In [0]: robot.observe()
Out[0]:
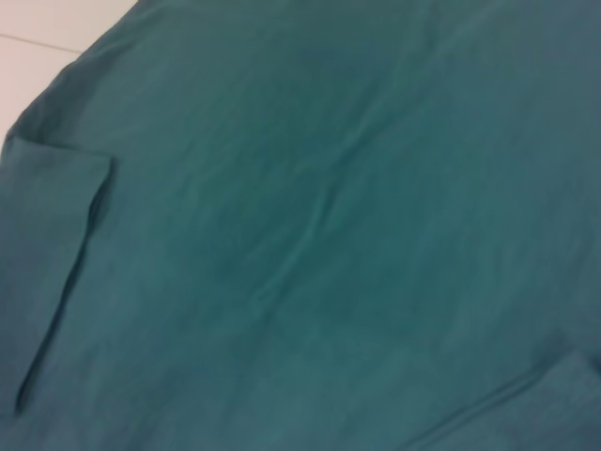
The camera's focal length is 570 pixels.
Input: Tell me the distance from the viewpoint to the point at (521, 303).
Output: 11.8 in
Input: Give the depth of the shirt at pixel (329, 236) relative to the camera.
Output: 13.8 in
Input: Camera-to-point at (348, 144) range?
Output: 15.2 in
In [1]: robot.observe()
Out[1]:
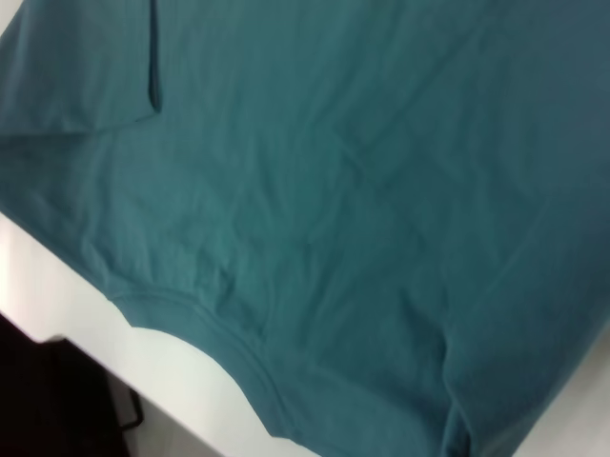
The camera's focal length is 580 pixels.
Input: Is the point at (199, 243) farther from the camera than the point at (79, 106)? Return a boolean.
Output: false
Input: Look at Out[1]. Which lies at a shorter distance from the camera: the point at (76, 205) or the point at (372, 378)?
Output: the point at (372, 378)
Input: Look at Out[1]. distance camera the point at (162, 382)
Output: 16.0 in
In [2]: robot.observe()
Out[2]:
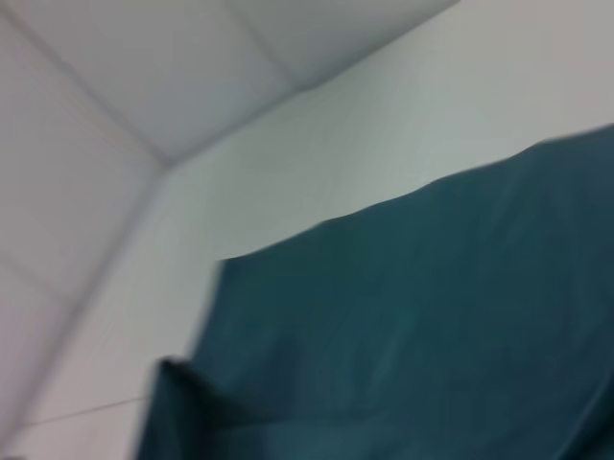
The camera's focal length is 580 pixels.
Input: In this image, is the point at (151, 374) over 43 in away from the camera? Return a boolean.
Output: false
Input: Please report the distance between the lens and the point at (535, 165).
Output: 19.4 in
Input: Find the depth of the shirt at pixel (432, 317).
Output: 17.8 in
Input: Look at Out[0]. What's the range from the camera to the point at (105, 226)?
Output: 15.5 in
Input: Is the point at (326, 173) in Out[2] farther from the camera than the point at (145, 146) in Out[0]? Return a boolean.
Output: true
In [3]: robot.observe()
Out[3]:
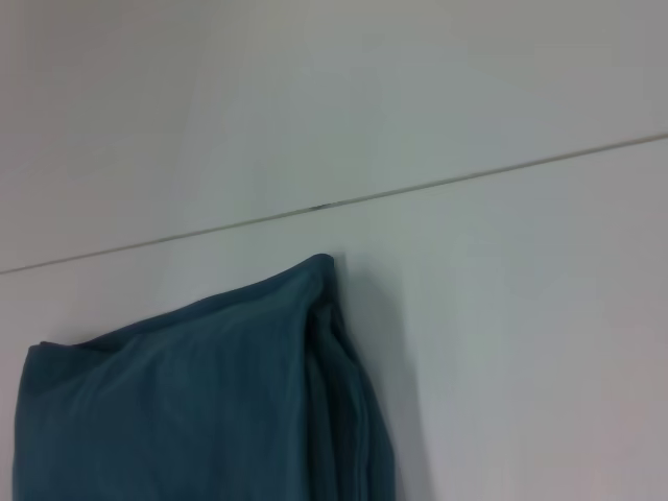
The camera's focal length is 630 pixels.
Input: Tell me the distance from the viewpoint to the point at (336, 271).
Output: 16.9 in
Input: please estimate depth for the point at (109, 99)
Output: 25.7 in
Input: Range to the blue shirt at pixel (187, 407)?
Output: 14.9 in
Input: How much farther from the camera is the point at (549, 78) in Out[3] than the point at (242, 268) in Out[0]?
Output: 2.7 in
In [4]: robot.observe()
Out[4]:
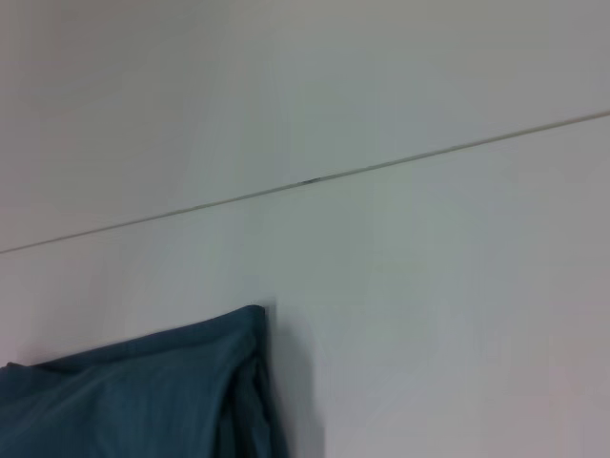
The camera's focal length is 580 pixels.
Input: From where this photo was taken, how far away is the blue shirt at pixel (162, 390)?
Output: 14.8 in
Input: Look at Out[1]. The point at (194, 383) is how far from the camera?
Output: 15.3 in
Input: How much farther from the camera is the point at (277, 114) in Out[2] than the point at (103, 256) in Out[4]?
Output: 19.9 in
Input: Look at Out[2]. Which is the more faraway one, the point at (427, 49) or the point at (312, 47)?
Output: the point at (312, 47)
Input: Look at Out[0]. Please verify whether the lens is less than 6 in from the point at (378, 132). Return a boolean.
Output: false
